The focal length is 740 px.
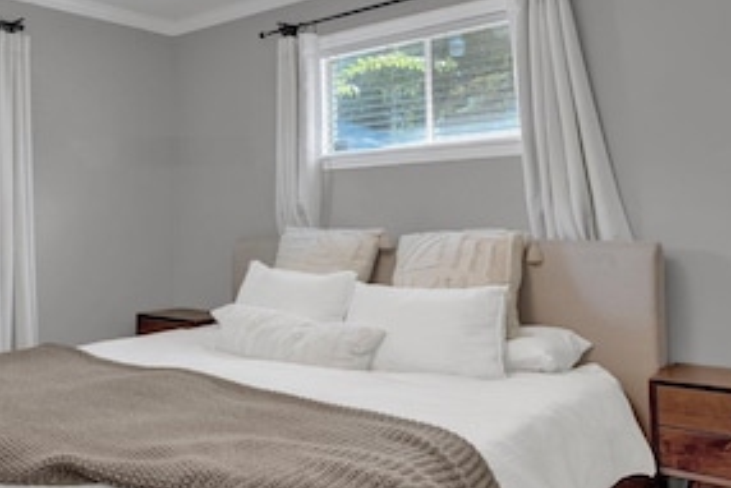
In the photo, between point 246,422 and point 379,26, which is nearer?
point 246,422

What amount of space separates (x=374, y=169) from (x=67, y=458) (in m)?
2.55

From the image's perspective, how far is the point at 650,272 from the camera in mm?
2991

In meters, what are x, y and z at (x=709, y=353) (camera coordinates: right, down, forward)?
(1.21, 0.41, 3.07)

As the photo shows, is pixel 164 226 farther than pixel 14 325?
Yes

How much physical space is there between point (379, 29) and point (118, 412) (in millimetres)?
2494

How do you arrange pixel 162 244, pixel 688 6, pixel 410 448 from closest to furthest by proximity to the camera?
pixel 410 448
pixel 688 6
pixel 162 244

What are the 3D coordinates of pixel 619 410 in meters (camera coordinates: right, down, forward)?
(0.81, 0.56, 2.72)

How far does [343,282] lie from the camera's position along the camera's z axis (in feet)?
10.5

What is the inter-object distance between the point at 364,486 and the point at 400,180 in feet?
8.03

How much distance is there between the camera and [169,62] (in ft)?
14.8

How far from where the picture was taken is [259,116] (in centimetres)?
416

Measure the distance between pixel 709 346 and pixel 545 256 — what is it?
0.64 m

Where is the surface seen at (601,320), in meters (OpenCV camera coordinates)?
(0.85, 0.29, 3.05)

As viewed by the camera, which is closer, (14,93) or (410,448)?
(410,448)

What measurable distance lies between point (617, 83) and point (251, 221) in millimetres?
1914

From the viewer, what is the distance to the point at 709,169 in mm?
3075

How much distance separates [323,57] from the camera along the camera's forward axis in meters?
3.97

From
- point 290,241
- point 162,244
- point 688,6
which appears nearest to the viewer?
point 688,6

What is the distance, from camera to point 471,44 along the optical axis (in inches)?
141

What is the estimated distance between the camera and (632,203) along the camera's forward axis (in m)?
3.21

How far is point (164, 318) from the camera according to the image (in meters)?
3.93

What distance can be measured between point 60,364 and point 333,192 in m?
1.82
